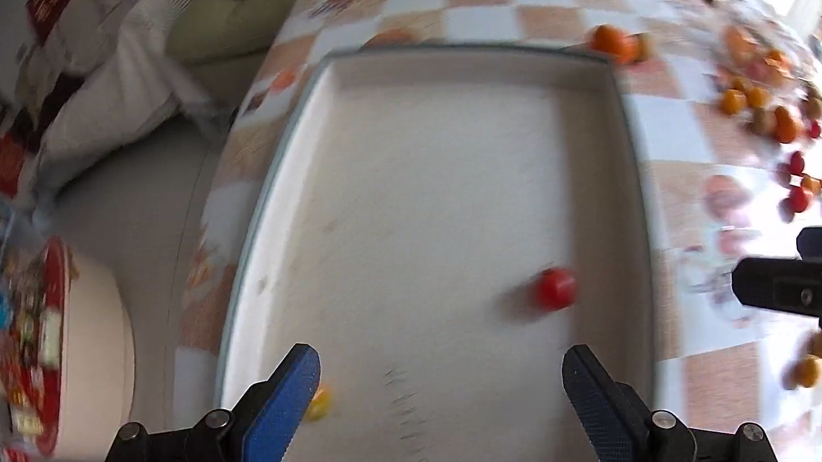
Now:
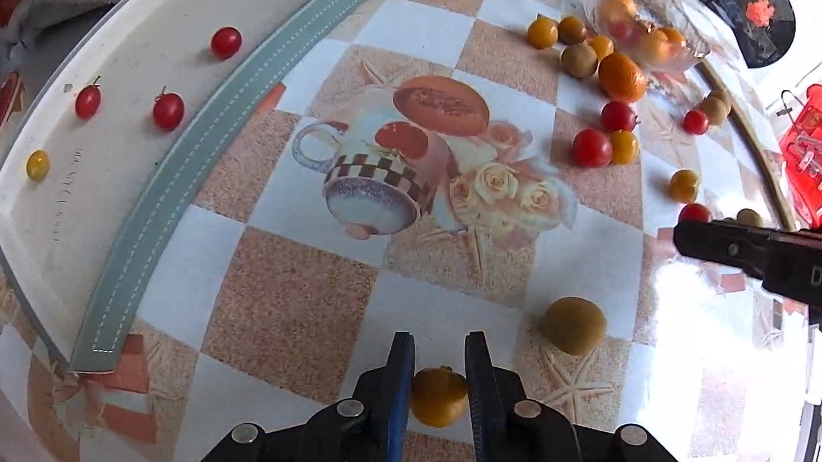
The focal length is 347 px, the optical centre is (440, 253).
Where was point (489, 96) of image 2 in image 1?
[745, 181]
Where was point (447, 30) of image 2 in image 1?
[685, 122]
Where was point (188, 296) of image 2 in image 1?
hidden
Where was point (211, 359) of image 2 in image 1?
hidden
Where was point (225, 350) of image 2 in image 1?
hidden
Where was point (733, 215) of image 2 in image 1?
out of view
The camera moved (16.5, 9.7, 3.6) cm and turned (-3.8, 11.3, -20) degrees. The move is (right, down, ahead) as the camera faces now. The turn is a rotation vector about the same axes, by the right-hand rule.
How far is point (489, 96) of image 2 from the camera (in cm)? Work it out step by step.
Same point in image 1: (745, 181)
Lens distortion: too large to triangulate
Estimated depth ≈ 18.3 cm
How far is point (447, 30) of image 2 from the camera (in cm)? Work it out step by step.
Same point in image 1: (685, 122)
Lens distortion: too large to triangulate
Estimated depth ≈ 19.6 cm
